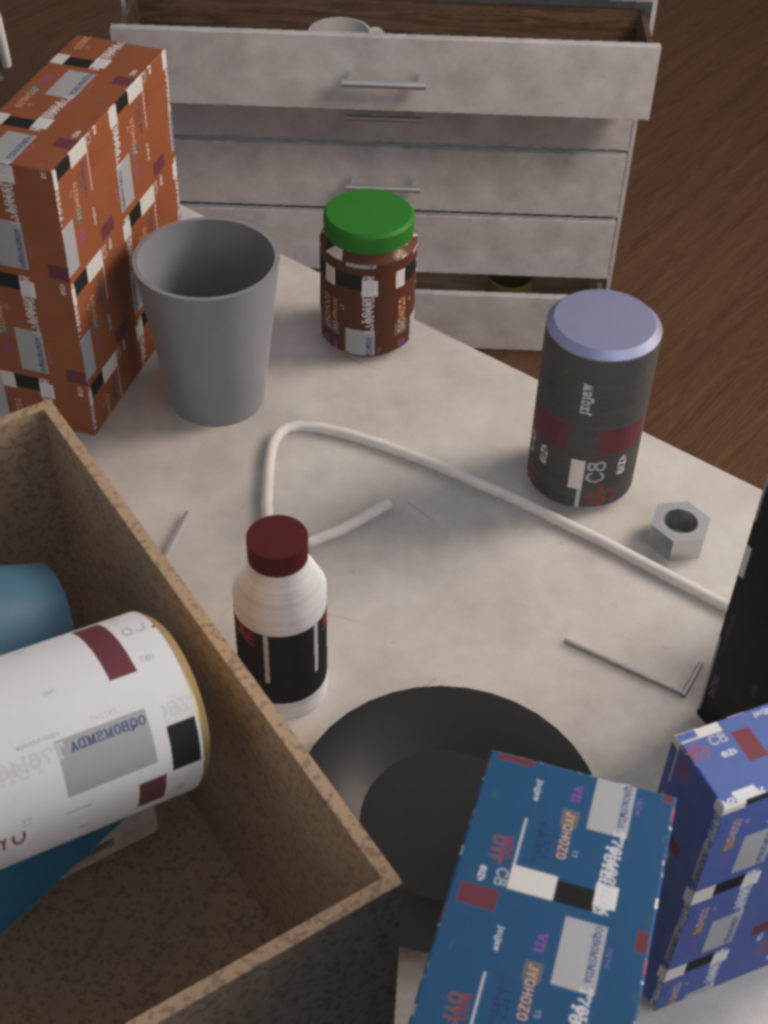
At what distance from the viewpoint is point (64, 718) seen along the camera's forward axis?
49.1 centimetres

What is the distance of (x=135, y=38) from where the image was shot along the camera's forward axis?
190.2 cm

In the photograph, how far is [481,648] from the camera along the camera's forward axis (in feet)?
2.51

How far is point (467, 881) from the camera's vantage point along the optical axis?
41.3 cm

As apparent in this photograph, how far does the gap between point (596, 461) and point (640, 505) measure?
5.5 centimetres

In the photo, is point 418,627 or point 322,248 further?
point 322,248

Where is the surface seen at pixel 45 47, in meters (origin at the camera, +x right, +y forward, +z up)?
(-0.769, 3.129, 1.056)

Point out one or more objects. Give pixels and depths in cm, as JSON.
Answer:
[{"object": "hex key", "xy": [639, 673], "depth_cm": 75.0}, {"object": "bottle", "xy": [282, 616], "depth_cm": 66.9}]

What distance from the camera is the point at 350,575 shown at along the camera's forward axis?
2.629 ft

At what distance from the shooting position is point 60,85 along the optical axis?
2.684ft

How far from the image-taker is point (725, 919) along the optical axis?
575mm

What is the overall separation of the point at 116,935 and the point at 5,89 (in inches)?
106.03

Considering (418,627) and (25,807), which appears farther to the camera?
(418,627)

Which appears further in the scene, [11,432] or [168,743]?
[11,432]

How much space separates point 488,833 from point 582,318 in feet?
1.38

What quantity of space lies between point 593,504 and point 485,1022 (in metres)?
0.49

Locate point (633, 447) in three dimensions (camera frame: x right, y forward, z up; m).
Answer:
(0.149, 0.820, 0.038)

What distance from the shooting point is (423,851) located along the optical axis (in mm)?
667
